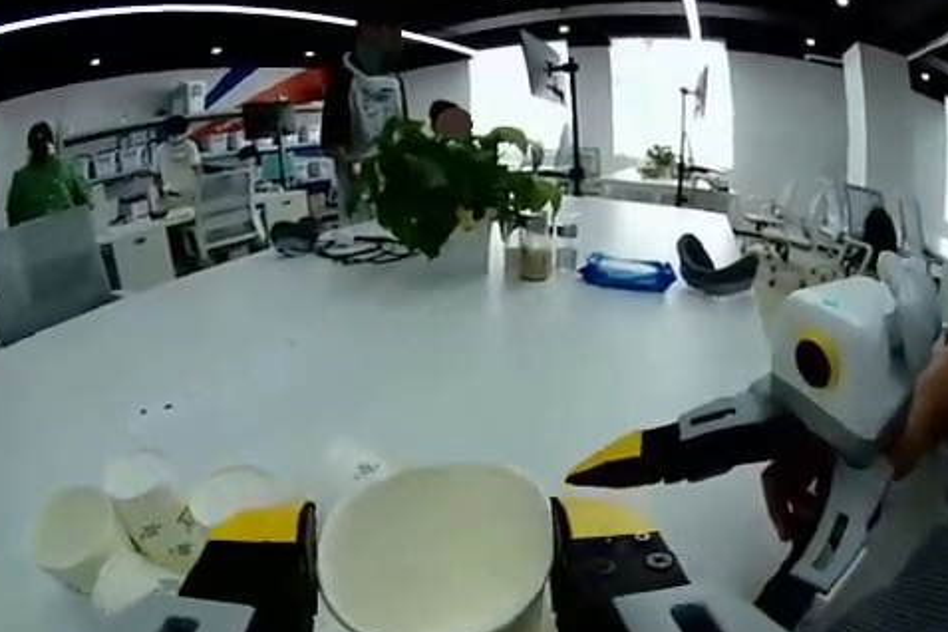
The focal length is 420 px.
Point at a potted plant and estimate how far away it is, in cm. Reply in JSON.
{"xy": [432, 187], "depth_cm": 66.1}
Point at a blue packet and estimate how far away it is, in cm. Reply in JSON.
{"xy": [605, 271], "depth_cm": 69.6}
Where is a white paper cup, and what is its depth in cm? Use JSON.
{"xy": [432, 565], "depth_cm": 9.0}
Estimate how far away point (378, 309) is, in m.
0.665
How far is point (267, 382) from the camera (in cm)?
46.4
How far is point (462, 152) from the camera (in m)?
0.681
